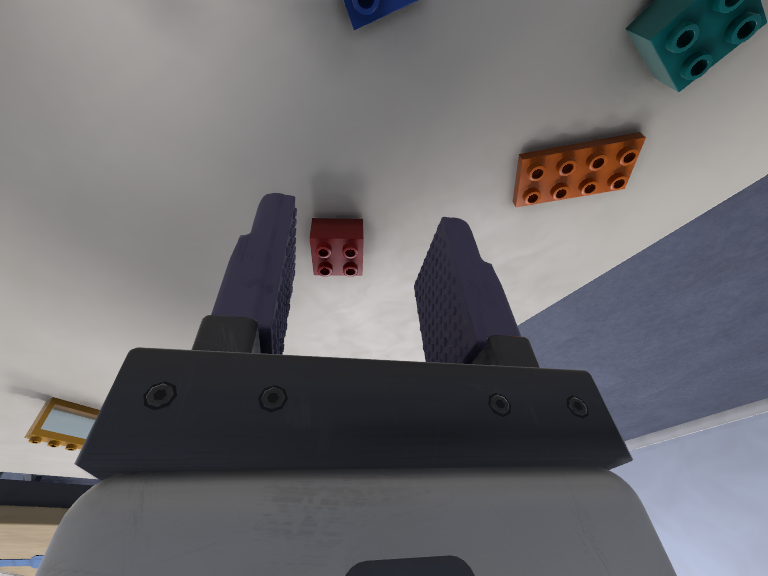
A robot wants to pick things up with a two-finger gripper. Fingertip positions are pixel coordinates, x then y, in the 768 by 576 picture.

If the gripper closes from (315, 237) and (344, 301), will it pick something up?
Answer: No

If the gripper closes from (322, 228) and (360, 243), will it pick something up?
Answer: No

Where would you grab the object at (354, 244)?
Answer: [[295, 243], [379, 242]]

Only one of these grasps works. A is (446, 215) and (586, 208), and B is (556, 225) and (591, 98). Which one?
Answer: B

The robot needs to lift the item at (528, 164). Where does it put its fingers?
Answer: [[562, 209], [585, 122]]

